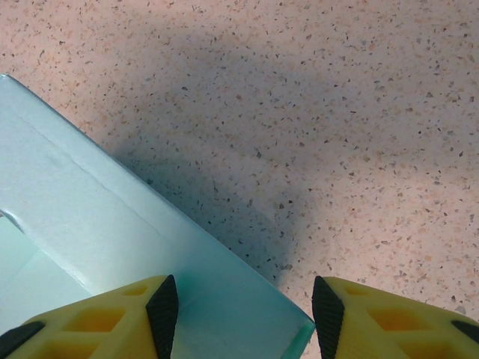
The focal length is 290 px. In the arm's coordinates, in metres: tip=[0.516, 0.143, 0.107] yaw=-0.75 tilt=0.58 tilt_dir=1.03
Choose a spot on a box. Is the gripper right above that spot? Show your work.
Box: pixel (135, 247)
Going straight down, the gripper lands at: (245, 290)
Offset right in the picture ~ -0.036 m
Offset up in the picture ~ 0.014 m
Picture right, in the arm's axes = (cos(yaw), sin(yaw)) = (cos(-0.75), sin(-0.75)) = (0.732, -0.682)
Picture up, in the arm's axes = (-sin(yaw), cos(yaw)) = (0.682, 0.732)
Move = offset right * picture right + offset up * picture up = -0.036 * (0.732, -0.682) + 0.014 * (0.682, 0.732) = (-0.017, 0.035) m
New position = tip + move = (0.516, 0.143) + (-0.017, 0.035) = (0.499, 0.178) m
Length of the move = sqrt((-0.017)**2 + 0.035**2) = 0.039 m
Lined up (within 0.02 m)? 0.039 >= 0.02, so no
